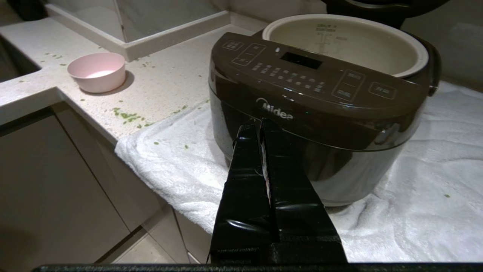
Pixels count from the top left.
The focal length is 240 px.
Is the pink bowl's width under 7 cm? Yes or no? Answer: no
